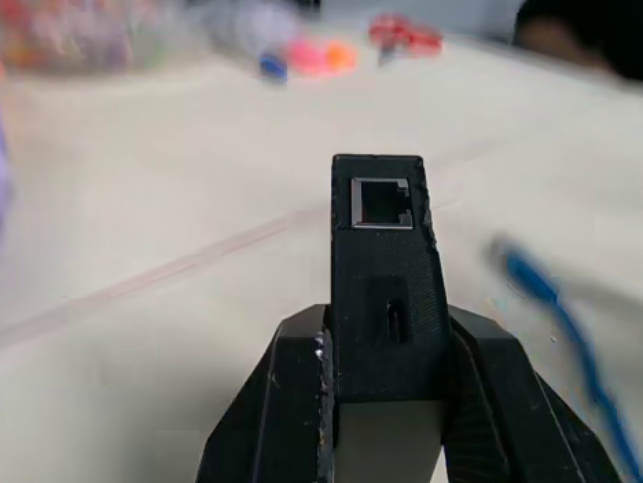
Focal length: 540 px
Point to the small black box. (382, 278)
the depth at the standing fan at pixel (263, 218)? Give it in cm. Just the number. Not found
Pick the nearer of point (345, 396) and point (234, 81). point (345, 396)
